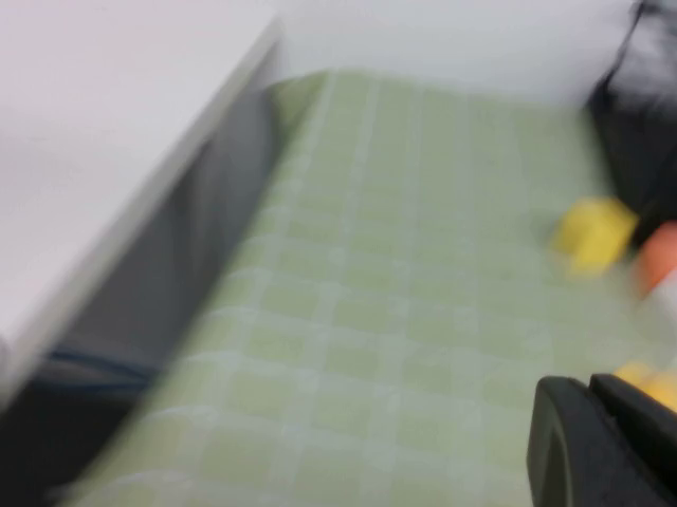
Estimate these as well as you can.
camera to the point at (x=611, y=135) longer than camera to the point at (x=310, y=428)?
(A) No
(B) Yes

(B)

